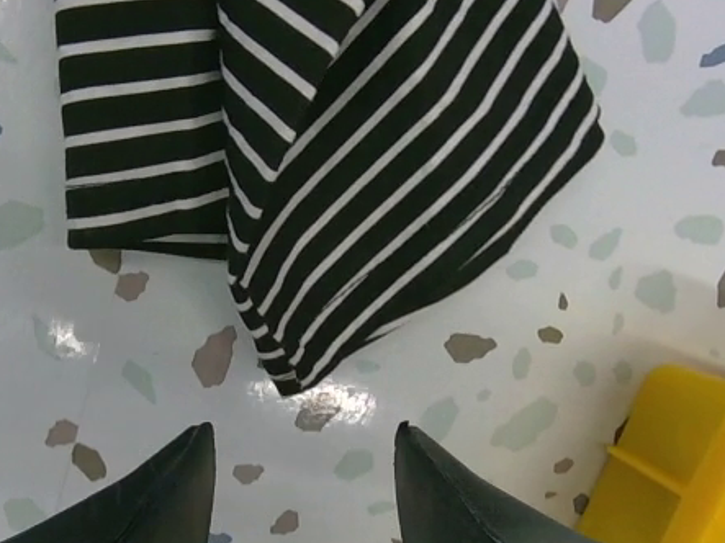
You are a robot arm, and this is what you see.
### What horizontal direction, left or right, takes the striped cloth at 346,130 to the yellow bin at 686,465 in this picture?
right

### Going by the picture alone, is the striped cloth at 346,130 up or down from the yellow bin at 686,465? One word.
up

